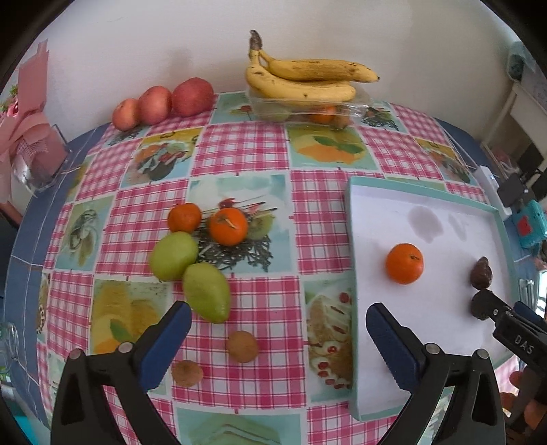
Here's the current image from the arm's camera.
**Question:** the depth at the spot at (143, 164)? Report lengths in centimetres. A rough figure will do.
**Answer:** About 25 cm from the camera.

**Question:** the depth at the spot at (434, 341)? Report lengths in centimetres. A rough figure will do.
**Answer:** About 16 cm from the camera.

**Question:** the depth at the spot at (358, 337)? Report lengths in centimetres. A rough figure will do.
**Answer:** About 14 cm from the camera.

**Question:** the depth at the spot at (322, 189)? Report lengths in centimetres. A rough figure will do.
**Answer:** About 23 cm from the camera.

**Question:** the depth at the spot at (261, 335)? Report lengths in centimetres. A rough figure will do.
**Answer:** About 17 cm from the camera.

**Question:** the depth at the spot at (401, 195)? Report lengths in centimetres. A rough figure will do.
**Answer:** About 22 cm from the camera.

